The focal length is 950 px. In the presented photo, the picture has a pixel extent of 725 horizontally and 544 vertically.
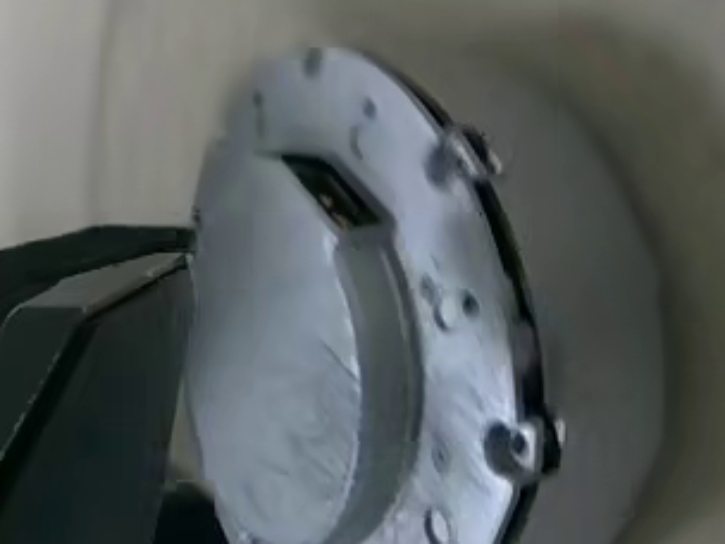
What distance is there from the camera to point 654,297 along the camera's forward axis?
4.96 inches

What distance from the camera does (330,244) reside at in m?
0.114

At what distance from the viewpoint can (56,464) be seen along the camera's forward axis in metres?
0.068

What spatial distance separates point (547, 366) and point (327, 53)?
1.88 inches

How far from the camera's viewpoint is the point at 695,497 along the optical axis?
0.125 m

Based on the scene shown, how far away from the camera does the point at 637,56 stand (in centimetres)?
12.6

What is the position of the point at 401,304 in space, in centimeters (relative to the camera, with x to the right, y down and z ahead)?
(0.5, 0.4, 11.2)

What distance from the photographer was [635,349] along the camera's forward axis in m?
0.123

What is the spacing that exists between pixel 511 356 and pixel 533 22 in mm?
61

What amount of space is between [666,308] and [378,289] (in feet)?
0.136

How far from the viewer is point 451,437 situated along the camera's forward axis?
11.7 centimetres

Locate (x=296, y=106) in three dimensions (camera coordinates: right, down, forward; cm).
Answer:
(-0.9, -2.2, 12.6)

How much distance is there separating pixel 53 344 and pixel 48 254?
0.318 feet

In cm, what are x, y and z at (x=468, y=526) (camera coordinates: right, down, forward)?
(1.3, 3.0, 11.6)

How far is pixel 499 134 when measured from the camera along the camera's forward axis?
0.375 feet

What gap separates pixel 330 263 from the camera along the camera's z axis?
0.375 ft

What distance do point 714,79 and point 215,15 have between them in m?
0.134
